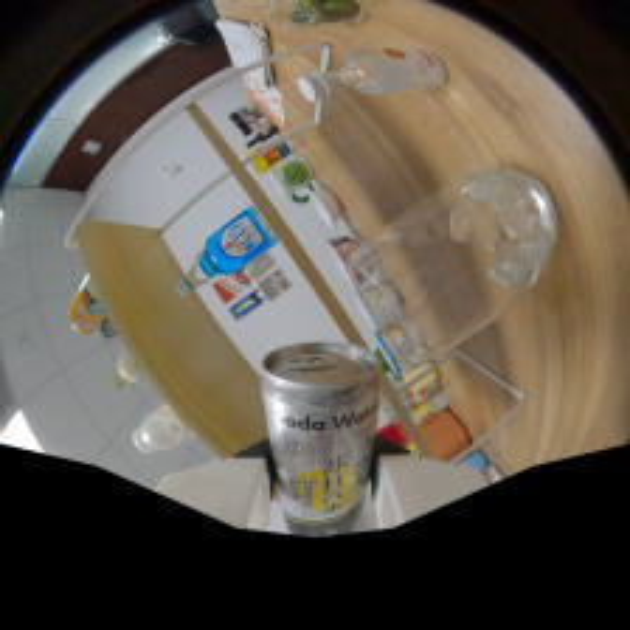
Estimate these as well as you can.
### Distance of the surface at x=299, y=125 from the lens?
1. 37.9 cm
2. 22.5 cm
1

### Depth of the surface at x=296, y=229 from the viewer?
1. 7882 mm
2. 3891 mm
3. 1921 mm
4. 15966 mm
3

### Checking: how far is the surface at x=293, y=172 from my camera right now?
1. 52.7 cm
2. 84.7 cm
1

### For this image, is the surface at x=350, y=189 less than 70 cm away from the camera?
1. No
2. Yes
2

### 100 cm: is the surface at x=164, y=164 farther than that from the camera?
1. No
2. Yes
2

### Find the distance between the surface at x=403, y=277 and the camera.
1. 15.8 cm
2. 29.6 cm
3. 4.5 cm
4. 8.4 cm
4

